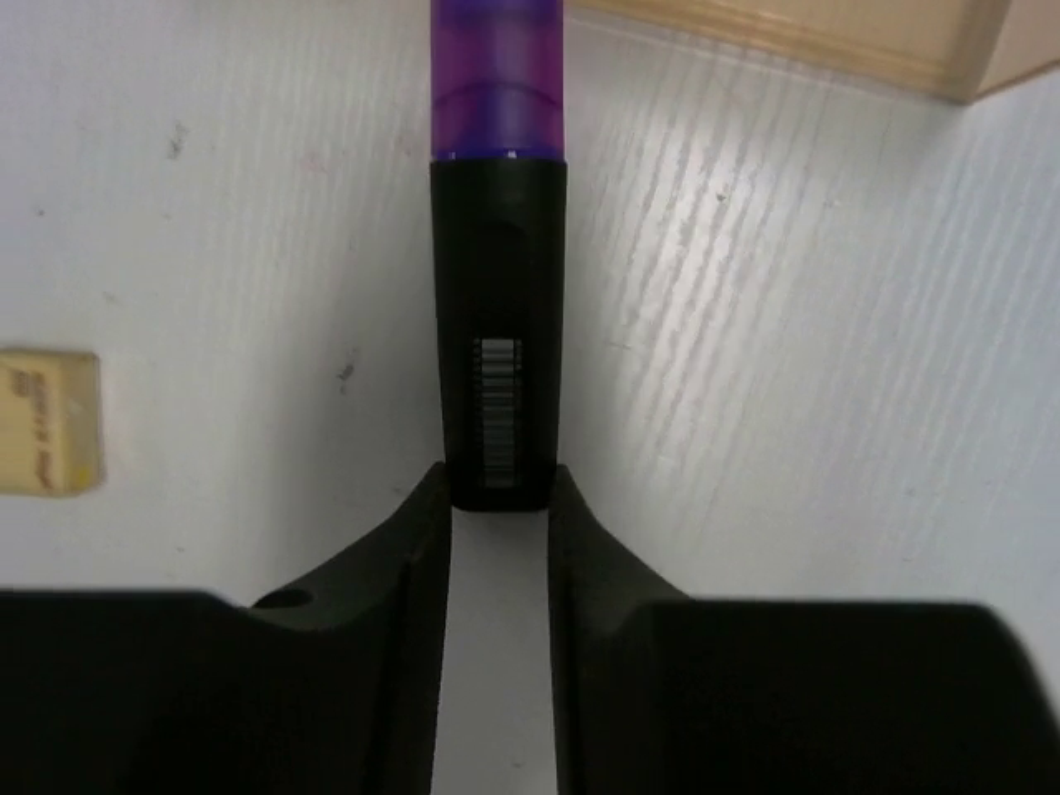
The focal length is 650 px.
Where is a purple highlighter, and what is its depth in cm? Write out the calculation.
Position in the image: (499, 169)
Opposite edges: (434, 255), (562, 255)
Apparent span = 562 - 434 = 128 px
Actual span ≈ 2.4 cm
Depth = focal length × actual span / apparent span = 650 × 2.4 / 128 = 12.2 cm
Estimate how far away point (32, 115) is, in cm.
14.3
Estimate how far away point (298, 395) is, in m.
0.151
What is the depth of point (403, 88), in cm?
13.7
